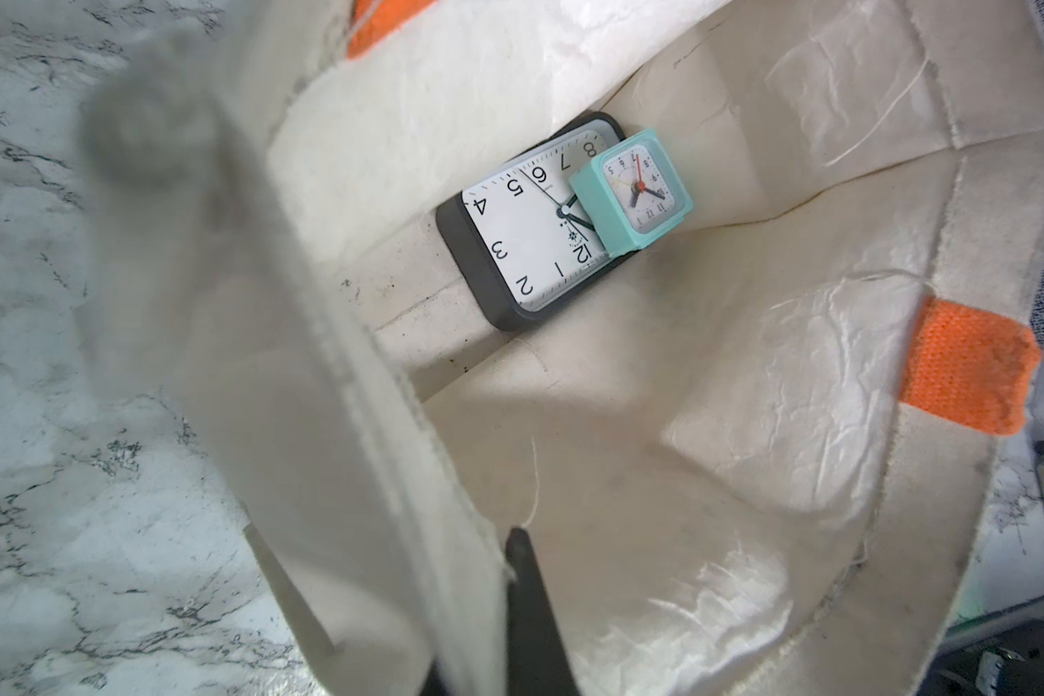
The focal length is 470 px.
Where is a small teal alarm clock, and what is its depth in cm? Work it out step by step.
Pixel: (627, 185)
Edges: (607, 149), (656, 239)
Span in pixels = √((656 − 607)² + (239 − 149)²) = 102 px
Actual span ≈ 6.2 cm
Depth = focal length × actual span / span in pixels = 470 × 6.2 / 102 = 28.6 cm
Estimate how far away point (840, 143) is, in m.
0.233
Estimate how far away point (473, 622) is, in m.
0.068
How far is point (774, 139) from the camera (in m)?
0.265
